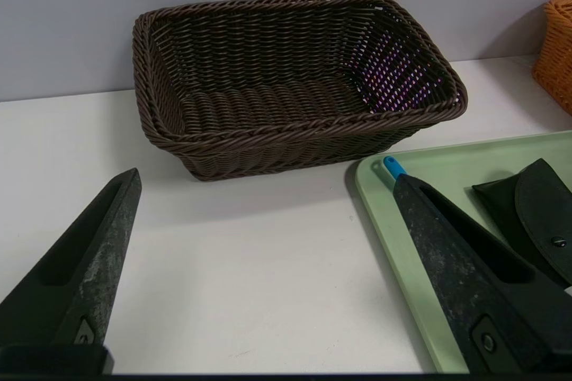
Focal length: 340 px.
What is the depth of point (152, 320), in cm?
28.8
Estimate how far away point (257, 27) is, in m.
0.392
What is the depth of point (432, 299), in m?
0.299
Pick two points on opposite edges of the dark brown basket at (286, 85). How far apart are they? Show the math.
Real size ≈ 29.6 cm
Opposite edges: (137, 100), (447, 62)
Size in the image = √((447 - 137)² + (100 - 62)²) = 312 px
